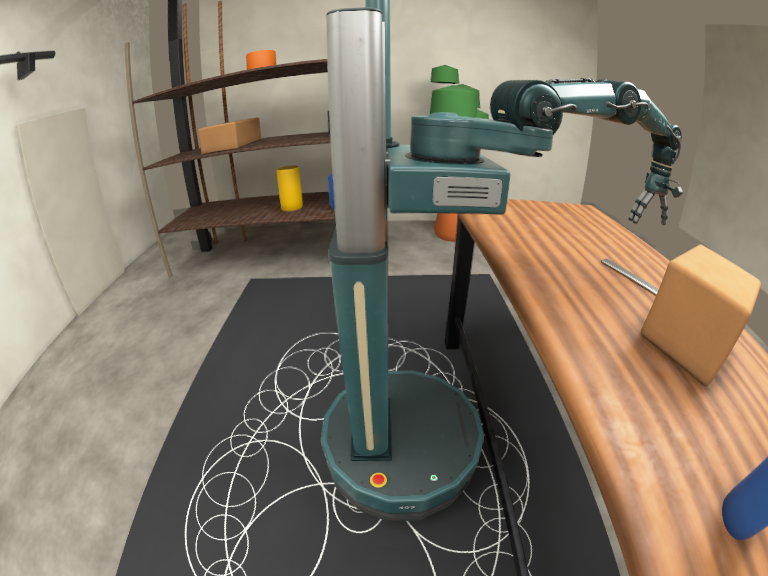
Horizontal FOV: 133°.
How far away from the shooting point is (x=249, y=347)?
167.1cm

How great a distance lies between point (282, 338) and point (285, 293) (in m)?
0.47

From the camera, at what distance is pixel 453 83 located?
232.2 cm

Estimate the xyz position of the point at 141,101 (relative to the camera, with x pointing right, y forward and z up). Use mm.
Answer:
(-1667, 1590, 1282)

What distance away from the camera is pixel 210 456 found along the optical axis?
109.3 cm

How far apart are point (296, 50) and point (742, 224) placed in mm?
5418

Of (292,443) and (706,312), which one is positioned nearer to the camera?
(706,312)

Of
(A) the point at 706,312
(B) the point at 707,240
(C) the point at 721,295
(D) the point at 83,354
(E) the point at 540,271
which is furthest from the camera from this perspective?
(B) the point at 707,240

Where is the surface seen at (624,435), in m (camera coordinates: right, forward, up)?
(0.356, 0.365, -0.218)

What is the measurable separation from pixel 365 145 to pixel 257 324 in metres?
1.61

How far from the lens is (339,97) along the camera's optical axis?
0.43 meters

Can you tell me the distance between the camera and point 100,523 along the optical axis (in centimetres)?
72.3

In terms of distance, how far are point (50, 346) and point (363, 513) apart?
8.299ft

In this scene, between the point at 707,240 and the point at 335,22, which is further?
the point at 707,240

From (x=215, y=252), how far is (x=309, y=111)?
1546mm

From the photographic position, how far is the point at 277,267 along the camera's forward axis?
2471mm

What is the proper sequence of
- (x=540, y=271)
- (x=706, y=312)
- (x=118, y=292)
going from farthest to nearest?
(x=118, y=292), (x=540, y=271), (x=706, y=312)

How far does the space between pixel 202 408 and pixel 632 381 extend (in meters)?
1.58

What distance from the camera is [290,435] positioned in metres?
1.22

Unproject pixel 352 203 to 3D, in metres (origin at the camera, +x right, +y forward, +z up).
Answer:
(-0.050, 0.515, 0.135)

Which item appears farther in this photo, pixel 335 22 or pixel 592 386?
pixel 592 386

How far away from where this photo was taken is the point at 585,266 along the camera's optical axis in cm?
80.6

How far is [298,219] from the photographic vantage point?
2.08m
